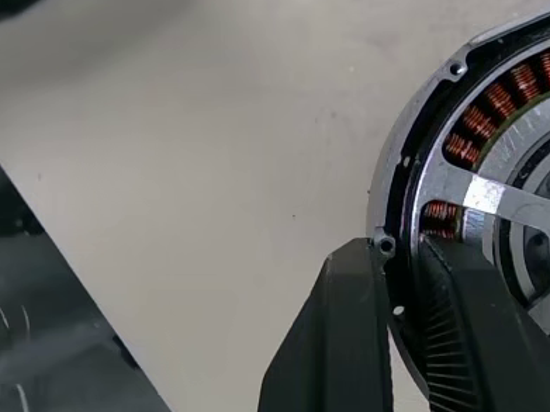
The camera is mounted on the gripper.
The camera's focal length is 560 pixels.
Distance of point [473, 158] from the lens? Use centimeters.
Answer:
Estimated at 9.5 centimeters.
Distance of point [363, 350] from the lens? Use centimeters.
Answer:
Estimated at 6.5 centimeters.
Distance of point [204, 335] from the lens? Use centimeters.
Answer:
Estimated at 14.9 centimeters.
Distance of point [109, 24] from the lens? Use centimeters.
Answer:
Estimated at 17.3 centimeters.
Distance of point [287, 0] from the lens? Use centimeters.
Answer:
Estimated at 16.3 centimeters.
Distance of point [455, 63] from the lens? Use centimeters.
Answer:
Estimated at 9.5 centimeters.
